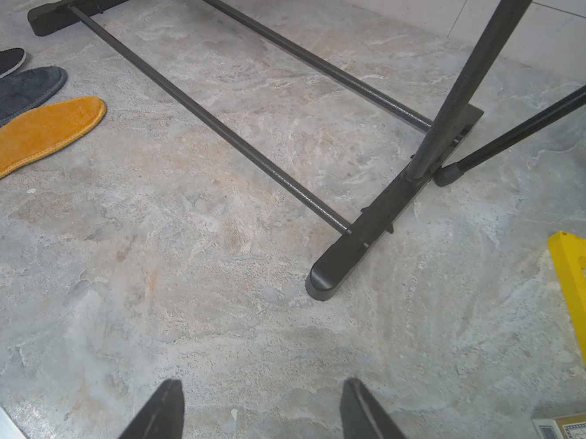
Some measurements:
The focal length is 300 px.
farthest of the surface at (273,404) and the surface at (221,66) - The surface at (221,66).
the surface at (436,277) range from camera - 0.306 metres.
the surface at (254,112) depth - 0.394 metres.
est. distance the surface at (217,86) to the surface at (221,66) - 0.045 metres.
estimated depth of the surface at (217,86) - 0.414 metres.
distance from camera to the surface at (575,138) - 0.427 metres.
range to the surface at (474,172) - 0.380 metres.
